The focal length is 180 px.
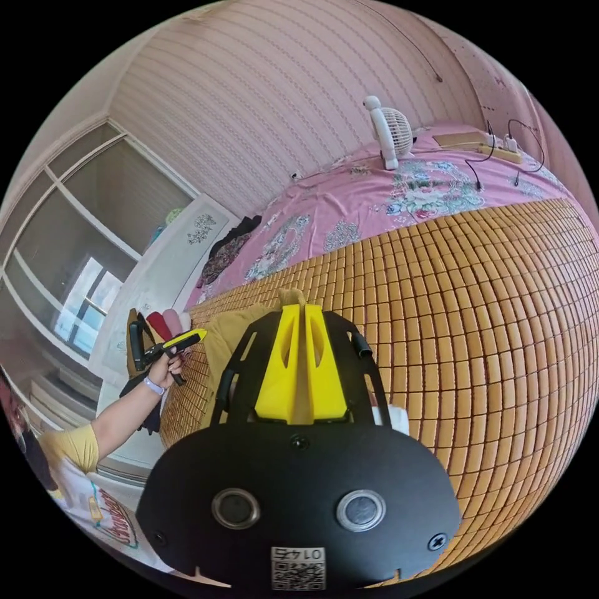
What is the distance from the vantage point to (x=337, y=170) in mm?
904

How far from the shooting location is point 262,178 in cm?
133.4

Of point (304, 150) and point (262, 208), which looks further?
point (262, 208)

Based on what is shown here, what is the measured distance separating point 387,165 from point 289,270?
1.968 feet

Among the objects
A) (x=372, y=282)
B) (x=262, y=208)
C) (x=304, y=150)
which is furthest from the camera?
(x=262, y=208)

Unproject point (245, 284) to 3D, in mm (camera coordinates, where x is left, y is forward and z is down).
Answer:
(231, 739, -81)

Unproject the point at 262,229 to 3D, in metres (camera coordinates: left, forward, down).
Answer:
(0.227, 1.051, -0.470)

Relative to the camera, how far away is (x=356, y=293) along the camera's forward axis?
0.350 metres

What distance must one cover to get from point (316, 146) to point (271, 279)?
120.5cm

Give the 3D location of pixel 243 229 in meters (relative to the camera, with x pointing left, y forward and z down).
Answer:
(0.422, 1.243, -0.560)

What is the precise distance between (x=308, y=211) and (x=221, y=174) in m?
1.249

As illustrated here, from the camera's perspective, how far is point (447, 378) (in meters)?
0.174

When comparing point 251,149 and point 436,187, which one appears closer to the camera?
point 436,187

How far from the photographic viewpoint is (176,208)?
143.1cm

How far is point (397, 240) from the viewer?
35.4 centimetres

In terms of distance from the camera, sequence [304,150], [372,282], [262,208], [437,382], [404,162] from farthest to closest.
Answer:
1. [262,208]
2. [304,150]
3. [404,162]
4. [372,282]
5. [437,382]

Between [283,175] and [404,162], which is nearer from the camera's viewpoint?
[404,162]

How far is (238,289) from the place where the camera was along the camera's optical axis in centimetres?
76.1

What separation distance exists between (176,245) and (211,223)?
0.442 metres

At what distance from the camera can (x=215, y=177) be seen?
134.2 centimetres

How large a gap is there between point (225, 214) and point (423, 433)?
6.902 ft

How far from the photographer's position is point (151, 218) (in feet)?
4.235

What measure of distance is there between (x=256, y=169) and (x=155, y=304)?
1418mm
